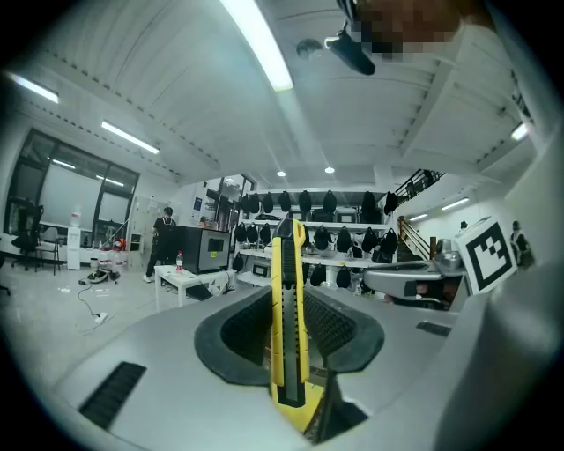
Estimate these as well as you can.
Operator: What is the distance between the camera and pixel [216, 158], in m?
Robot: 2.62
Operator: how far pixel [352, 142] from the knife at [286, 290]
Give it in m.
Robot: 2.47
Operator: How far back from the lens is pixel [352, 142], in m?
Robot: 1.82
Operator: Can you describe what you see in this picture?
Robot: My gripper's dark, textured fingers are around a yellow and black utility knife, with a bright white workshop behind that has shelves of dark hanging items, a person standing by a large dark box, and a white table with a bottle on it.
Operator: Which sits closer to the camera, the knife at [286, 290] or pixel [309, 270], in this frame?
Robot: knife at [286, 290]
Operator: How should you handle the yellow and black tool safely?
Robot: Grip it firmly by its handle, keep the blade retracted when it isn't cutting, and point the blade end away from people.
